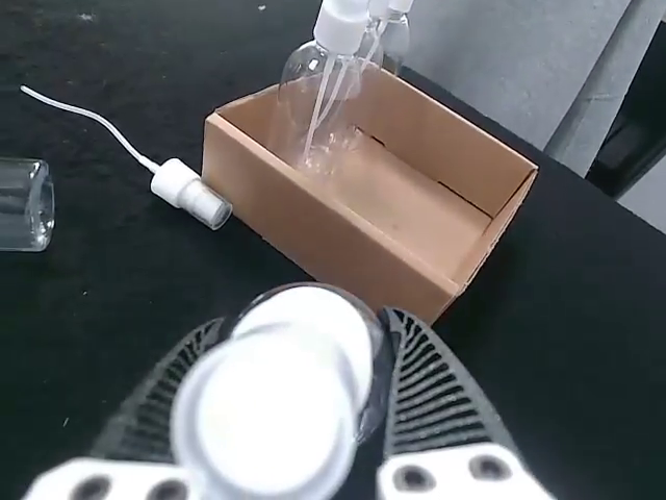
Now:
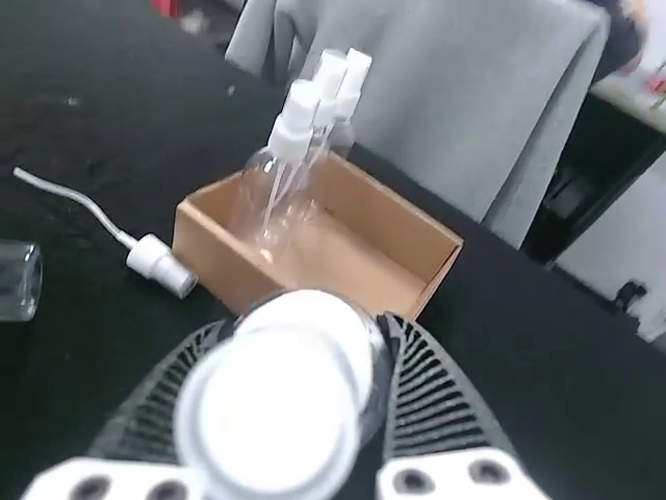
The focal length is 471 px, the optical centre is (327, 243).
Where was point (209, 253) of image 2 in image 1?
[245, 176]
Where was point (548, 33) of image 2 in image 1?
out of view
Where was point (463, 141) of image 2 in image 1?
[522, 66]
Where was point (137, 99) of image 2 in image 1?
[158, 16]
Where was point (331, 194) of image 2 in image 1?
[379, 117]
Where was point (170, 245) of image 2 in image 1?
[198, 170]
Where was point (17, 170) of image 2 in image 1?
[26, 89]
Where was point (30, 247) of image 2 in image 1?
[35, 165]
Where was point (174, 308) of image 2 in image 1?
[205, 243]
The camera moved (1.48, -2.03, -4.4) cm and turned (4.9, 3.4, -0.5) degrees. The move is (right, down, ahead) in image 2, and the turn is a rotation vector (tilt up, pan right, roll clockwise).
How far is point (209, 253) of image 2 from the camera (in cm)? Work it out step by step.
In image 1: (245, 176)
Lens distortion: small
With the camera's turn undone = (245, 176) rotated by (-4.9, -3.4, 0.5) degrees = (217, 215)
Disparity in y = 215 − 253 = -38 px
Pixels from centre = 215 − 243 = -28 px
Depth = (focal length × move down − pixels from centre × move ahead) ÷ disparity = (471 × (-2.03) − (-28) × (-4.4)) ÷ (-38) = (-956.13 − 123.2) ÷ (-38) = -1079.33 ÷ (-38) = 28.4 cm
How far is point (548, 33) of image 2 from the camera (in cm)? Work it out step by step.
In image 1: out of view, so can't triangulate
Estimated depth ≈ 53.6 cm
